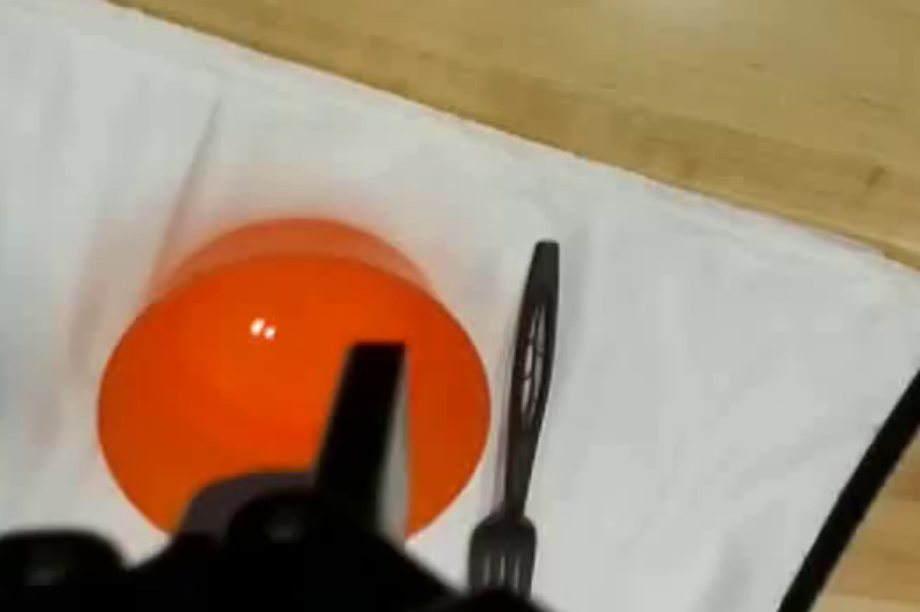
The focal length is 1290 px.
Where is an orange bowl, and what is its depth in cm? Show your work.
Location: (232, 385)
Edges: (103, 372), (486, 375)
Size in the image = √((486 - 103)² + (375 - 372)²) = 383 px
Actual size ≈ 11.8 cm
Depth = focal length · actual size / size in the image = 1290 · 11.8 / 383 = 39.7 cm
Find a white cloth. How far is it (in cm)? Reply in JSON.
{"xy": [708, 403], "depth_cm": 46.3}
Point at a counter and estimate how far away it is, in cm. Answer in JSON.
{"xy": [550, 32], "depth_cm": 39.6}
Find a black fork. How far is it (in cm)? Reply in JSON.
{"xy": [520, 438], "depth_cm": 44.8}
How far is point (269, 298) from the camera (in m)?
0.396
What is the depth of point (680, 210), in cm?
42.5
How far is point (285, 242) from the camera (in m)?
0.403
